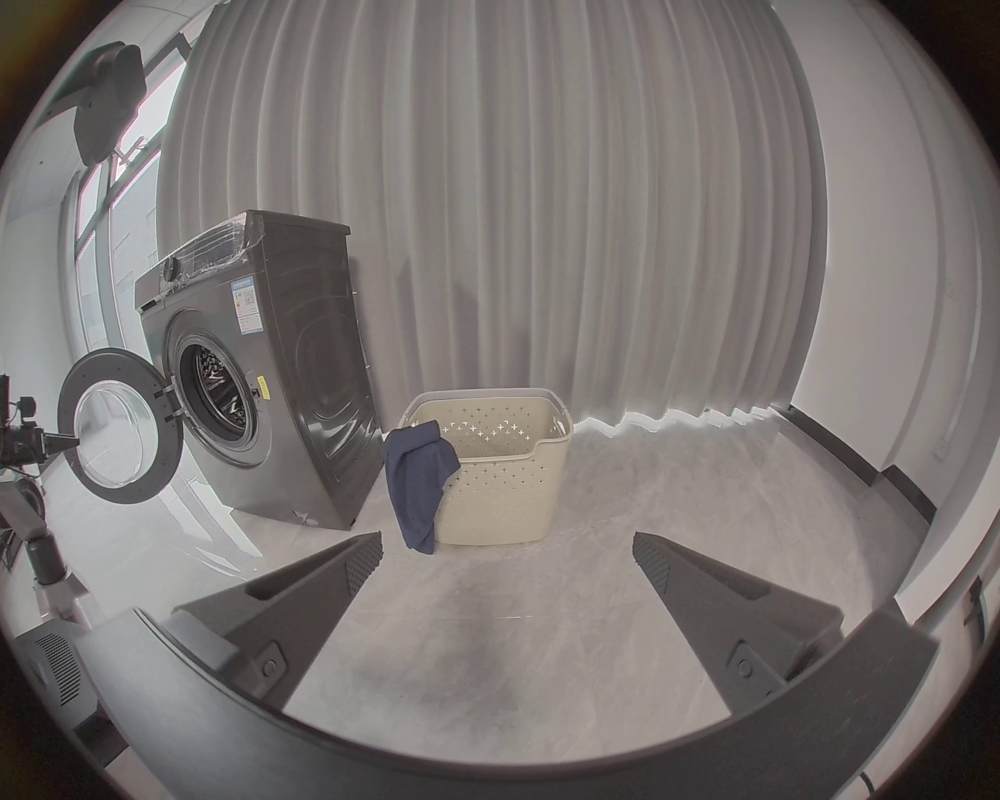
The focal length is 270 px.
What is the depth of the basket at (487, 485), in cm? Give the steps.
Real span: about 42.3 cm
Opposite edges: (485, 389), (489, 544)
Span in pixels = sqrt((489 - 485)^2 + (544 - 389)^2) = 155 px
Distance from the camera = focal length * real span / span in pixels = 270 * 42.3 / 155 = 73.7 cm
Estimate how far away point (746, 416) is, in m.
1.201
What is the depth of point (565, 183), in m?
0.758
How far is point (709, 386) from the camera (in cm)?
111.2
